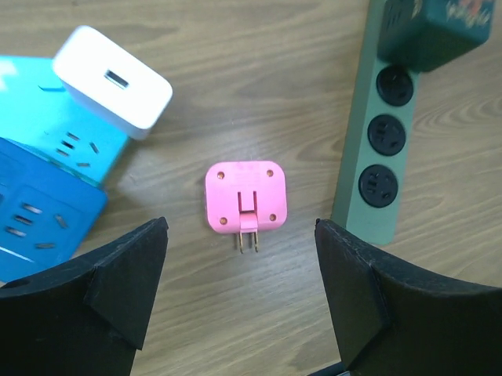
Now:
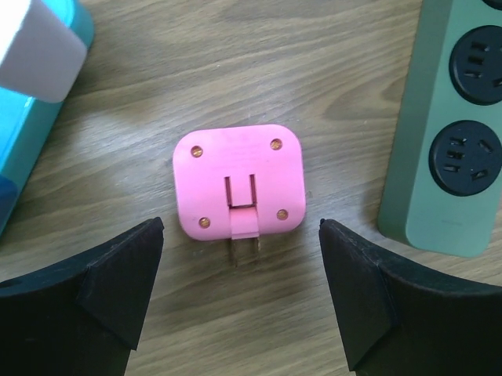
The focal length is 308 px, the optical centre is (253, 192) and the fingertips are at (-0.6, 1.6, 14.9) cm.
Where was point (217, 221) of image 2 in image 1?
[232, 220]
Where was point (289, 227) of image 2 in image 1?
[276, 226]
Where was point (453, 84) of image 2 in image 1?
[370, 144]
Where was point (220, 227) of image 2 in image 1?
[233, 224]
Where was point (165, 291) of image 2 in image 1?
[190, 271]
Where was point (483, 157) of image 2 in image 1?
[388, 185]
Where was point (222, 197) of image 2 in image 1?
[235, 204]
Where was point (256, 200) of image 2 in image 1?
[257, 207]
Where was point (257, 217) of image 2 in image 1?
[257, 218]
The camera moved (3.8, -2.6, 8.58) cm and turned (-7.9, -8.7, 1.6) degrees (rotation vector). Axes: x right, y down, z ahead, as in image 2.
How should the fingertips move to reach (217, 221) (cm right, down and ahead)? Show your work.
Same point in image 1: (232, 220)
Lens distortion: small
Without the rotation = (232, 220) rotated by (7.9, 8.7, -1.6) degrees = (279, 177)
Shift in x = 279 - 217 = 62 px
Pixels from centre = 279 - 253 = 26 px
Depth = (focal length × move right - pixels from centre × move ahead) / shift = (308 × 3.8 - 26 × 8.58) / 62 = (1170.4 - 223.08) / 62 = 947.32 / 62 = 15.3 cm
Right of the camera = (x - centre x) × depth / focal length = (217 - 253) × 15.3 / 308 = -1.8 cm
Down from the camera = (y - centre y) × depth / focal length = (221 - 192) × 15.3 / 308 = 1.4 cm
Offset = (right, down, depth) - fingertips = (-1.8, 1.4, 15.3) - (-0.6, 1.6, 14.9) = (-1.2, -0.2, 0.4) cm
Between the fingers? yes
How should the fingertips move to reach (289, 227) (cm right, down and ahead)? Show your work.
Same point in image 1: (276, 226)
Lens distortion: small
Without the rotation = (276, 226) rotated by (7.9, 8.7, -1.6) degrees = (324, 182)
Shift in y = 182 - 227 = -45 px
Pixels from centre = 182 - 192 = -10 px
Depth = (focal length × move down - pixels from centre × move ahead) / shift = (308 × (-2.6) - (-10) × 8.58) / (-45) = (-800.8 - (-85.8)) / (-45) = -715 / (-45) = 15.9 cm
Right of the camera = (x - centre x) × depth / focal length = (289 - 253) × 15.9 / 308 = 1.9 cm
Down from the camera = (y - centre y) × depth / focal length = (227 - 192) × 15.9 / 308 = 1.8 cm
Offset = (right, down, depth) - fingertips = (1.9, 1.8, 15.9) - (-0.6, 1.6, 14.9) = (2.5, 0.2, 1.0) cm
Between the fingers? maybe
